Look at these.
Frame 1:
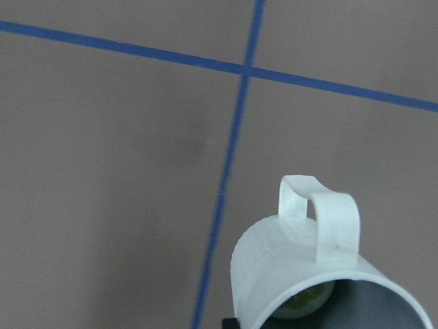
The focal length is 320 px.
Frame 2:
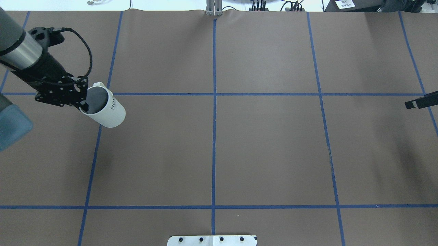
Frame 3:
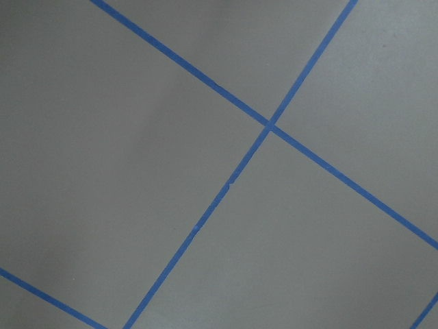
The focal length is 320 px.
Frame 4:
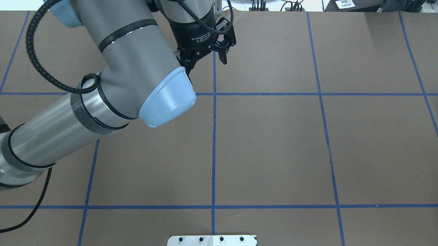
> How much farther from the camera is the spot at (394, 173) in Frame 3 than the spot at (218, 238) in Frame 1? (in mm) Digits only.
120
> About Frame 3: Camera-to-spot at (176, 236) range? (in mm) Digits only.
472
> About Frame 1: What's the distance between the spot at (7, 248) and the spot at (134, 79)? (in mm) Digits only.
225
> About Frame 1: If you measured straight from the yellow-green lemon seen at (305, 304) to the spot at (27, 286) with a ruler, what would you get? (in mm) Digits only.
306
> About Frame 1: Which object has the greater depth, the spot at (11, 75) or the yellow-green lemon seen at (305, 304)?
spot at (11, 75)
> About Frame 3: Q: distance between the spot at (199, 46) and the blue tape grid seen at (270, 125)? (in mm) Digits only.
147
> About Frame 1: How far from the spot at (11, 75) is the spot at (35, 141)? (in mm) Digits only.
67
